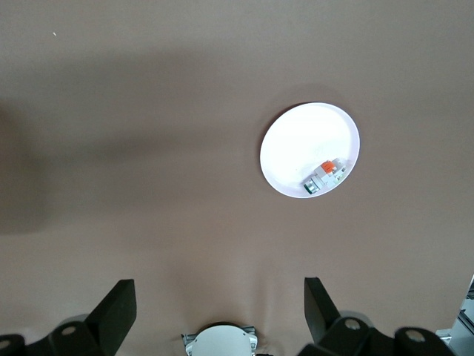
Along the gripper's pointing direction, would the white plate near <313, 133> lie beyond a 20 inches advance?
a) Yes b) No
b)
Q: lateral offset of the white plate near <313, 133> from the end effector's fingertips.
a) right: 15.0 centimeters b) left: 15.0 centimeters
a)
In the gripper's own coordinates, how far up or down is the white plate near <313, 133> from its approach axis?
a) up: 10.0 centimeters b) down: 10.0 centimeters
a)
